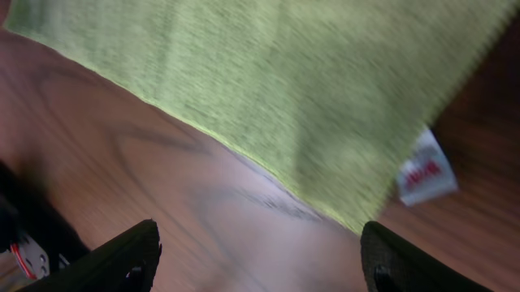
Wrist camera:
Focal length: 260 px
Query: What's the planar correction from the current tool axis to the small light-green terry cloth at (313, 80) (inches)? Leave out the unit. Count right and up as positive.
Result: (+1.0, +1.9)
Query: Estimate the camera's range to the small light-green terry cloth at (313, 80). Report lengths in inches. Leave out the unit.
Result: 4.8
